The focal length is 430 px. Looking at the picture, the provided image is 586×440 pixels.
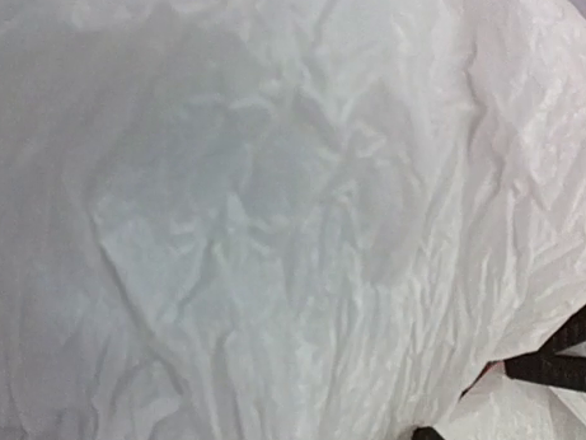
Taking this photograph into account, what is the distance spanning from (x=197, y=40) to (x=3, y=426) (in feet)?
0.592

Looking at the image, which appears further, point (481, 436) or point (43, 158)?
point (43, 158)

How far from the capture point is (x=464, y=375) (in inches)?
4.34

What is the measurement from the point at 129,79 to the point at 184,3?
50 mm

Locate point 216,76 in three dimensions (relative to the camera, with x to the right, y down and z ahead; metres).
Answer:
(-0.033, -0.062, 0.176)

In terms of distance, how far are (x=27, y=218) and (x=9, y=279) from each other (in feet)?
0.087

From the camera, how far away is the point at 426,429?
0.285ft

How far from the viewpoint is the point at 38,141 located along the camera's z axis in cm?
16.5

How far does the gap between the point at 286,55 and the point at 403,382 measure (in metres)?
0.140

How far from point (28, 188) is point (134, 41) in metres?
0.082

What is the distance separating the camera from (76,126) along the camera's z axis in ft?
0.548

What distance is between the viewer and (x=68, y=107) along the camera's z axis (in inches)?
6.69

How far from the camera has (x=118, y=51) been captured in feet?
0.580

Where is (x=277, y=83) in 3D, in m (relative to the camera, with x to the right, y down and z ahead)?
(-0.007, -0.058, 0.174)

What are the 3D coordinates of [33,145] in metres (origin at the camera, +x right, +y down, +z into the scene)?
(-0.115, -0.033, 0.165)

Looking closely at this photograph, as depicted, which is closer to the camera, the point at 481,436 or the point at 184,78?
the point at 481,436

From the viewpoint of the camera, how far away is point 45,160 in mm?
163

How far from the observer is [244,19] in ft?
0.607

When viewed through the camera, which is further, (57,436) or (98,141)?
(98,141)

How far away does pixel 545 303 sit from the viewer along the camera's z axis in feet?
0.358

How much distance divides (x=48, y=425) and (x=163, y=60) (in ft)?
0.512
